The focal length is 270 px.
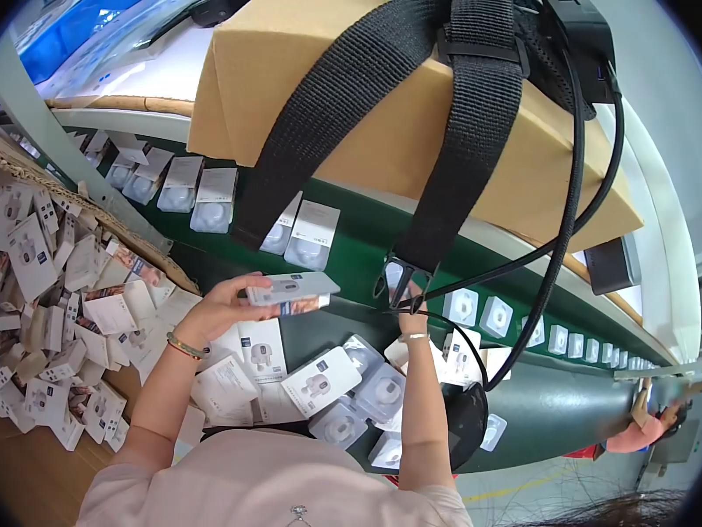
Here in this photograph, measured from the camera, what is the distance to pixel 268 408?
44.4 centimetres

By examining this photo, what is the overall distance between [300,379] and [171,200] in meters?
0.504

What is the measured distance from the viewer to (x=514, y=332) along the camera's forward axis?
0.662m

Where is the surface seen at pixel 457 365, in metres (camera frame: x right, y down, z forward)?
(0.247, 0.233, 0.556)

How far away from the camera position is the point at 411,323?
1.448 feet

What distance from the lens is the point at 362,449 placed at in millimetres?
484

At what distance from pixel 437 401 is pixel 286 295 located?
28.7 cm

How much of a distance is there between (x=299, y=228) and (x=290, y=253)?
0.058 metres

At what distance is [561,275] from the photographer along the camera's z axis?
210 millimetres

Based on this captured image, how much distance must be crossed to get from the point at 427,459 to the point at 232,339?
37.9cm

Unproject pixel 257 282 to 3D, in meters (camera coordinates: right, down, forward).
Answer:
(-0.142, 0.029, 0.392)

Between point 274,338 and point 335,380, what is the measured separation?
5.53 inches

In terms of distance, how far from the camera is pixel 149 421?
23.2 cm

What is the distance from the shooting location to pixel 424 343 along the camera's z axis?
16.72 inches

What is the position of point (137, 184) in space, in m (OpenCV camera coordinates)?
(-0.535, -0.202, 0.499)

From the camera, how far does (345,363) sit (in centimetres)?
48.6

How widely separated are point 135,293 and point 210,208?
257 millimetres

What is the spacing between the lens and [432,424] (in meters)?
0.348
